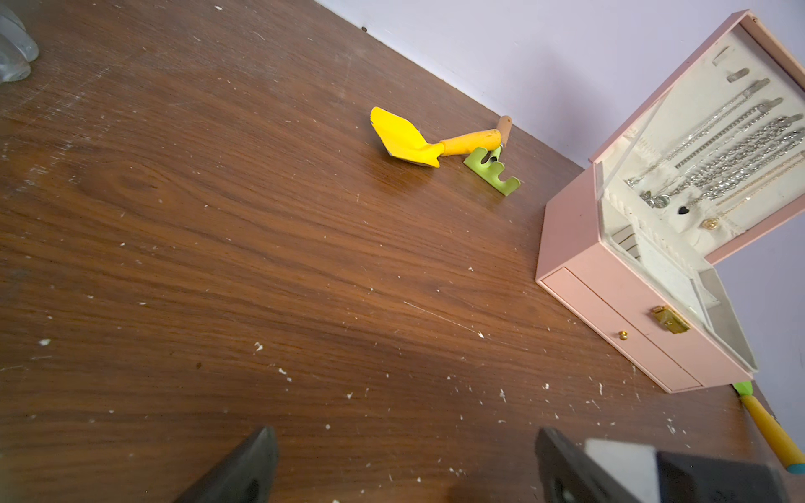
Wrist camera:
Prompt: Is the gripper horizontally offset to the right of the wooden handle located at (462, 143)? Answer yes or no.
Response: No.

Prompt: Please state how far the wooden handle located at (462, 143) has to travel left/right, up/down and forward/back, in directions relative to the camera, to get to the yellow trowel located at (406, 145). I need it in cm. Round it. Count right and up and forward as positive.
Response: -7, -2, -4

